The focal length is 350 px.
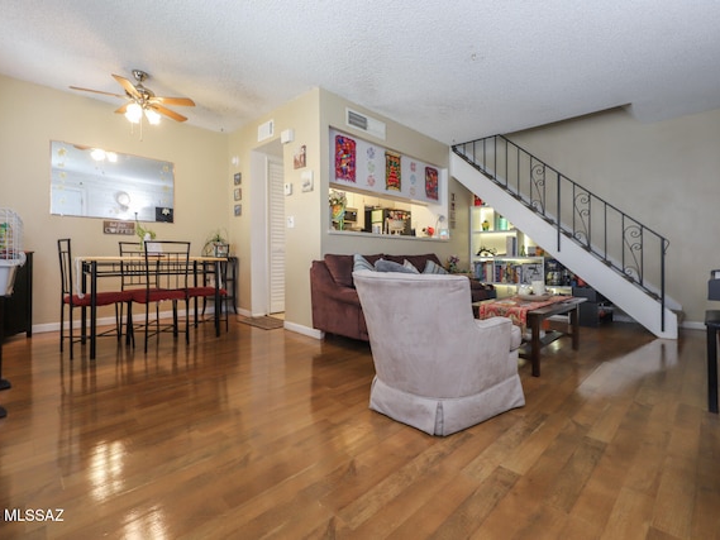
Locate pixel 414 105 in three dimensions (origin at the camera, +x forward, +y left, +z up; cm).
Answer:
(453, -71, 215)

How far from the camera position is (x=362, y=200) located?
6156 mm

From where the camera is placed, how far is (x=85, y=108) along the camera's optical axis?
4380 millimetres

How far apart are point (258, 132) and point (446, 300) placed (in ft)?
14.2

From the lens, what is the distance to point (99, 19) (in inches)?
113

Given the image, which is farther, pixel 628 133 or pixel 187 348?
pixel 628 133

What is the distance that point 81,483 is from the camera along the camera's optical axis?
1.41 m

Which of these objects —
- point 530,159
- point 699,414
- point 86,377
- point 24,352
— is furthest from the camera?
point 530,159

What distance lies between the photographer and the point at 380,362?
2.01m

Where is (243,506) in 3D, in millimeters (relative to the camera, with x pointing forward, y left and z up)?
(1282, 431, -876)

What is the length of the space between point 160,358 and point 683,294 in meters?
6.49

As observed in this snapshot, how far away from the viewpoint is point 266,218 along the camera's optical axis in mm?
5387

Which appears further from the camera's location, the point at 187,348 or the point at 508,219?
the point at 508,219

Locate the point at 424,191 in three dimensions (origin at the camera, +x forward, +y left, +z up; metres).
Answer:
(5.64, -1.05, 1.28)

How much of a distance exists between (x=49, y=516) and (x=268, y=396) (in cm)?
120

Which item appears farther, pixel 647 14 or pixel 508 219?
pixel 508 219

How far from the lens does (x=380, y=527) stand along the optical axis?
1182 mm

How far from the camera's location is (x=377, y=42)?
317 cm

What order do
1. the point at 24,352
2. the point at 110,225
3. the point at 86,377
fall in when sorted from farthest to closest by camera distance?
the point at 110,225 → the point at 24,352 → the point at 86,377

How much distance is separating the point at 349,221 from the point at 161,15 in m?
3.58

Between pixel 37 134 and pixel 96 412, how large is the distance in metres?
3.89

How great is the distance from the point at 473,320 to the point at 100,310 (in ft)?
16.1

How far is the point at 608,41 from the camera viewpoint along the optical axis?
10.4 feet
